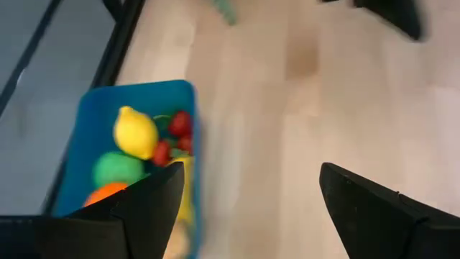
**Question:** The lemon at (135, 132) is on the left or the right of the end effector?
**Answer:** That's left.

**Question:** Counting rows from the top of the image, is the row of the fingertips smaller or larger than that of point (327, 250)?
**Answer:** The row number is smaller for the fingertips.

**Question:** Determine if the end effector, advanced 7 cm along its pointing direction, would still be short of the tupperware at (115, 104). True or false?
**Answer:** true

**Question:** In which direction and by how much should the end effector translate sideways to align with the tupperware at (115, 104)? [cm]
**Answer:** Around 14.6 cm to the left.

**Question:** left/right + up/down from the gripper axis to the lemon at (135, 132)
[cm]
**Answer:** Move the gripper 11.3 cm to the left and 3.0 cm down.

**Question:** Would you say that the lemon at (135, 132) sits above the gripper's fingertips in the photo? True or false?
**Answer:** True.

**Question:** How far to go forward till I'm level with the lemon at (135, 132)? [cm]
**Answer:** Looks like 13.4 cm.

